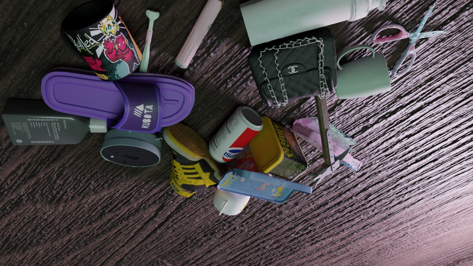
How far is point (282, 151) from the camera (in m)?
0.752
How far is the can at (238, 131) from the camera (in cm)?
76.7
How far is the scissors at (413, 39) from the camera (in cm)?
70.5
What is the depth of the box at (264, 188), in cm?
79.5
